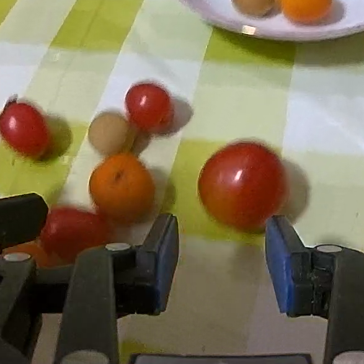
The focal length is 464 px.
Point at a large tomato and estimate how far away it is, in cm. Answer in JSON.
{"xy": [242, 185], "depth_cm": 19.4}
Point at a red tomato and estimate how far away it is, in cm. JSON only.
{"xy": [74, 231], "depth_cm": 20.2}
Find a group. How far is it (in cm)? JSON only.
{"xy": [24, 128], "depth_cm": 23.7}
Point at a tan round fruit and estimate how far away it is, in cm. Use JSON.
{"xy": [111, 131], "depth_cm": 23.7}
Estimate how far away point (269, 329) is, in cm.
19.0
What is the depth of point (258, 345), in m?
0.185
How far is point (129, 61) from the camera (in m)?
0.292
